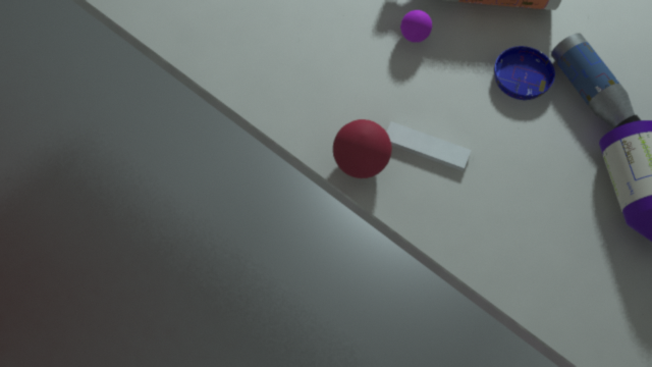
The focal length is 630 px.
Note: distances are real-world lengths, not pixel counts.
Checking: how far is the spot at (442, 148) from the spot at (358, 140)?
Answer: 11.9 centimetres.
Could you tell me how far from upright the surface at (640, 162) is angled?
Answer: 60 deg.
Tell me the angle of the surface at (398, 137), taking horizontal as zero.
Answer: 1 deg.
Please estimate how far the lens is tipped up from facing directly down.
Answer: 25 deg.
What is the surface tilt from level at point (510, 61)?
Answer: 1 deg.
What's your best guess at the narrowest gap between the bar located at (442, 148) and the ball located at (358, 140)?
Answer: 1.2 centimetres.
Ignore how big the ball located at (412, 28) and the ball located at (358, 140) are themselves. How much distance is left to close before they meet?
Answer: 14.5 centimetres.
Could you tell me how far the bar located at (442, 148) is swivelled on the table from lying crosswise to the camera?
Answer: 23 deg.
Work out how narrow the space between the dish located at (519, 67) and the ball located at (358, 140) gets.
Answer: 16.8 centimetres.
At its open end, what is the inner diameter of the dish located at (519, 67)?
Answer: 7.1 centimetres.
